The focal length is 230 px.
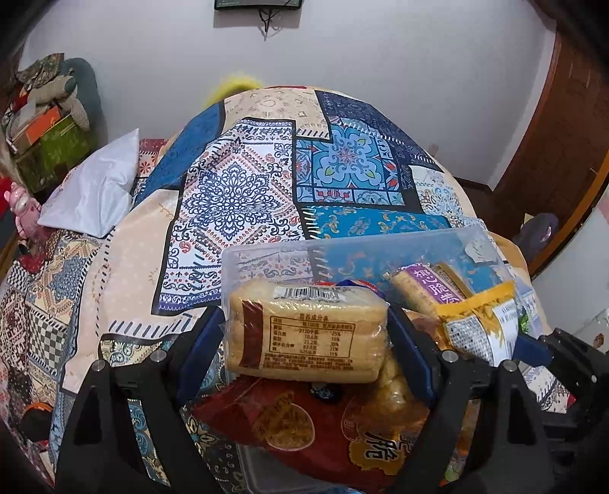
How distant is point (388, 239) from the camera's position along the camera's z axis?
0.578ft

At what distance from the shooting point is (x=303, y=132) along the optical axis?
364 millimetres

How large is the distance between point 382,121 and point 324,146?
0.735 ft

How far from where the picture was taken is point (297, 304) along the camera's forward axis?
90 millimetres

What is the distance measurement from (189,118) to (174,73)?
295 mm

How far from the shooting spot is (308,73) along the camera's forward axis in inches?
37.93

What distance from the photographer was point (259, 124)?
1.156ft

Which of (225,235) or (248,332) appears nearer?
(248,332)

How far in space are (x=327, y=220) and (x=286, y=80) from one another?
1.081 metres

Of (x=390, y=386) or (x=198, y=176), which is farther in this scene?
(x=198, y=176)

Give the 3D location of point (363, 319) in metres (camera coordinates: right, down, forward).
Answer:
(0.023, 0.029, 0.088)

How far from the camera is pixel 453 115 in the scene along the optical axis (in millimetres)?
1153

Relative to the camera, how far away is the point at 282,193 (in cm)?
34.4

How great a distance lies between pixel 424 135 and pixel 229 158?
1.456 meters

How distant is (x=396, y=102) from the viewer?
110.7cm

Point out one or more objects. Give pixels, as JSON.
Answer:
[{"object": "clear plastic box", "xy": [381, 243]}]

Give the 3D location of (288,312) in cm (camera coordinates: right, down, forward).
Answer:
(-0.6, 2.6, 8.8)

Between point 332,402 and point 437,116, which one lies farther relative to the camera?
point 437,116
